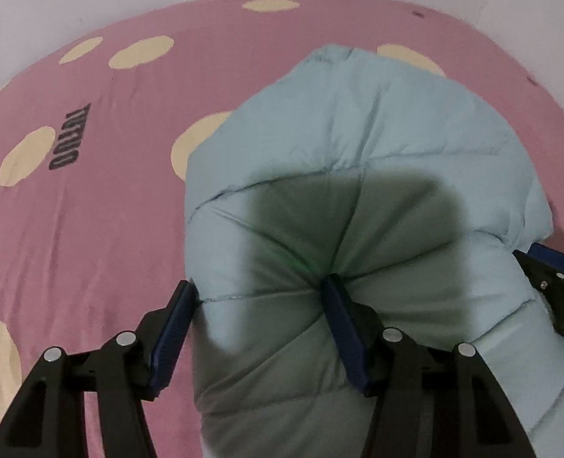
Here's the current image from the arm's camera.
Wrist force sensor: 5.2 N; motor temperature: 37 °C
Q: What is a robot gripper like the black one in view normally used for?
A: It is normally used for grasping and moving objects.
Q: what depth is the spot at pixel (169,134) at
Roughly is fine. Tell me briefly.
A: 22 centimeters, roughly.
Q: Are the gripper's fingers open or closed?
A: The fingers are open, with a wide gap between them.
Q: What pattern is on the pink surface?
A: It has pale cream spots scattered across it.
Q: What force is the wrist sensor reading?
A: 5.2 N
